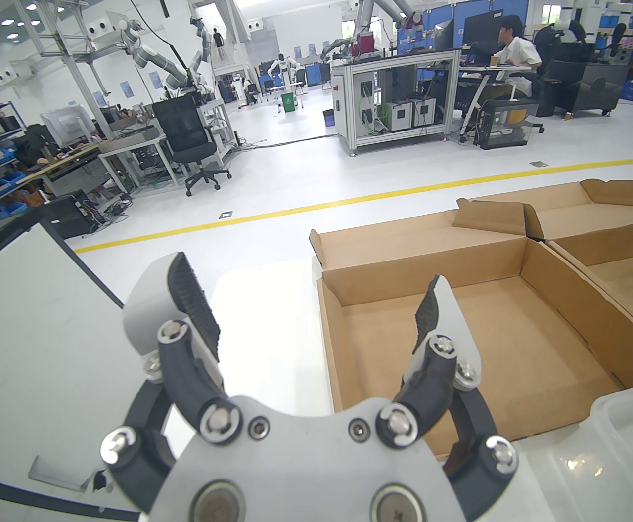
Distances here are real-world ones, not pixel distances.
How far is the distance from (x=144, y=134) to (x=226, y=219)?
75.36 inches

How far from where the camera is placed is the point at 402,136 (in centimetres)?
276.3

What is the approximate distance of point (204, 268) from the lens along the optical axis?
5.605 feet

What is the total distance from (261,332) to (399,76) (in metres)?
3.557

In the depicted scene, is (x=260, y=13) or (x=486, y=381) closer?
(x=486, y=381)

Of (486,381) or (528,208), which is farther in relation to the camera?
(528,208)

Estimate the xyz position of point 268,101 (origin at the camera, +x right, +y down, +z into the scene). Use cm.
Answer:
(-103.1, -426.8, 605.2)

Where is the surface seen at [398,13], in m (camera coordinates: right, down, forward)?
(1.022, -2.829, 2.441)

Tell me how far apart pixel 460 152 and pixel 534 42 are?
5.595 ft

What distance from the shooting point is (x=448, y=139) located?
2.786 m

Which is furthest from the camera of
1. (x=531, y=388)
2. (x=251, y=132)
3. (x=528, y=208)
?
(x=251, y=132)

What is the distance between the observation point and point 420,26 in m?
2.416

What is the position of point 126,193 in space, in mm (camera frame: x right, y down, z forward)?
(-2541, -1000, 3197)

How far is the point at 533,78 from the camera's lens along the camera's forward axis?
2.592 meters

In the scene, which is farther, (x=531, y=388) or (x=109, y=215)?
(x=109, y=215)

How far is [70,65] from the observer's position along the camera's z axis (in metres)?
2.909

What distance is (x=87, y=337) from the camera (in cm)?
43.8

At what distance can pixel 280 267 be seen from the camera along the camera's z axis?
0.484 metres

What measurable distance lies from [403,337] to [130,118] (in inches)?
181.78

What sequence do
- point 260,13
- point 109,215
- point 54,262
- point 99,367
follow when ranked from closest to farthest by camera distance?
1. point 54,262
2. point 99,367
3. point 109,215
4. point 260,13

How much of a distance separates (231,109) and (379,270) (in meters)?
7.061

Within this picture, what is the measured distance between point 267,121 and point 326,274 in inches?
220.73

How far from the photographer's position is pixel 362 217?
185.1cm
